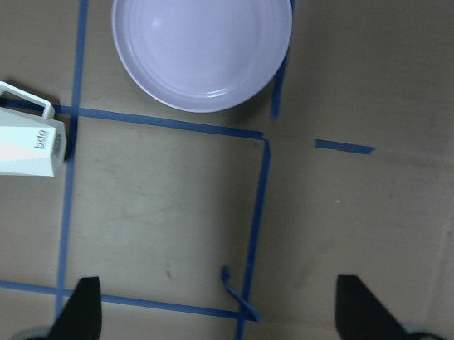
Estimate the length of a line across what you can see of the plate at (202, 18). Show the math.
Actual size ≈ 19.8 cm
Opposite edges: (112, 26), (290, 26)
Apparent size = 290 − 112 = 178 px
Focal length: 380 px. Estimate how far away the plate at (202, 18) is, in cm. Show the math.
Distance = focal length × actual size ÷ apparent size = 380 × 19.8 ÷ 178 = 42.3 cm
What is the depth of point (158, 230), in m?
0.490
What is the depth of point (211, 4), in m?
0.442
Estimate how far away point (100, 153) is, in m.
0.476
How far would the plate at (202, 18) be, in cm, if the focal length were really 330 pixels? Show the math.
Distance = focal length × actual size ÷ apparent size = 330 × 19.8 ÷ 178 = 36.7 cm
